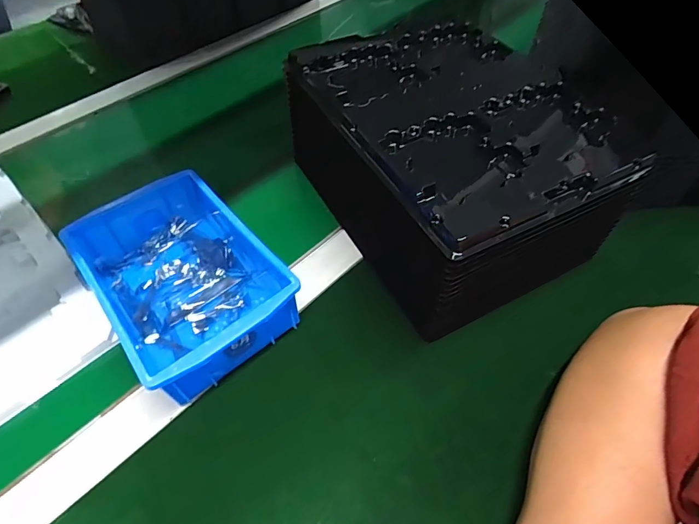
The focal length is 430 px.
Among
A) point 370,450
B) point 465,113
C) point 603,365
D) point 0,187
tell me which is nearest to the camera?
point 603,365

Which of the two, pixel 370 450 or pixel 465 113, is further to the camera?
pixel 465 113

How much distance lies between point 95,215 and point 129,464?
0.221 meters

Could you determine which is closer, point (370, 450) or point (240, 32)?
point (370, 450)

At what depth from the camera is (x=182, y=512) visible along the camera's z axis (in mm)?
301

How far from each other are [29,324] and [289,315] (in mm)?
243

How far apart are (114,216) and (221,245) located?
10.2 cm

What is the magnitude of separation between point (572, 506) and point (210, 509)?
24.0 centimetres

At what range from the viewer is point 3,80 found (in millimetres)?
656

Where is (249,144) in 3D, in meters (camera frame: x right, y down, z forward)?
(-0.134, -0.157, 0.572)

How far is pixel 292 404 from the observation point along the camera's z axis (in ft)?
1.176

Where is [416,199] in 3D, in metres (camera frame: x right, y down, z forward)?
(0.048, -0.045, 0.307)

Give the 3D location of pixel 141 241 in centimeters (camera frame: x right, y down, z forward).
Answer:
(-21.4, -2.1, 43.9)

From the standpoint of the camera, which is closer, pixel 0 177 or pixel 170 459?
pixel 170 459

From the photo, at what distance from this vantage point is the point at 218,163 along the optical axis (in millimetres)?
552

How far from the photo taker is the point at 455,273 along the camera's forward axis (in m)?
0.296

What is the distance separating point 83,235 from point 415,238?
306mm

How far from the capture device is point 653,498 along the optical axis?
0.808 feet

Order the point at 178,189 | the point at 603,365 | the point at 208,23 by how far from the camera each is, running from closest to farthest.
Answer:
the point at 603,365 → the point at 178,189 → the point at 208,23

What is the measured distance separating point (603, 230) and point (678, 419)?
0.190 m

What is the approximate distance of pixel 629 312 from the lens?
33.4 centimetres

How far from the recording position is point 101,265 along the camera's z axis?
426 mm

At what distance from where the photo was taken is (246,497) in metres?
0.312
